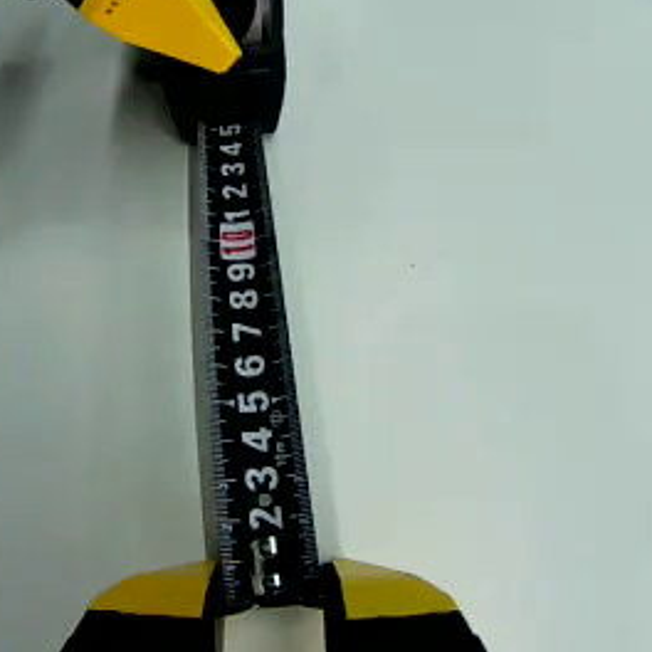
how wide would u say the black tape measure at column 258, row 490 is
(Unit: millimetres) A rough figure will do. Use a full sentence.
For the black tape measure at column 258, row 490, the width is 22 mm.
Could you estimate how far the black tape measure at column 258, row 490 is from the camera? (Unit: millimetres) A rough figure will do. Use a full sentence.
The distance between the lens and the black tape measure at column 258, row 490 is 122 mm.
